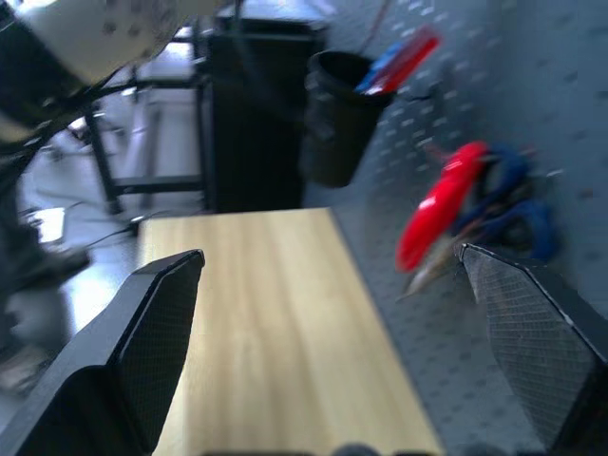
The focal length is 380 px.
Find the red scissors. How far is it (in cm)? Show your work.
Location: (438, 211)
Edges: (399, 270), (482, 143)
Span in the image = sqrt((482 - 399)^2 + (270 - 143)^2) = 152 px
Physical span: about 8.6 cm
Depth = focal length * physical span / span in the image = 380 * 8.6 / 152 = 21.5 cm
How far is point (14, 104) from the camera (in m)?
0.204
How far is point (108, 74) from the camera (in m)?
0.205
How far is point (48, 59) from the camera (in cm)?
19.4
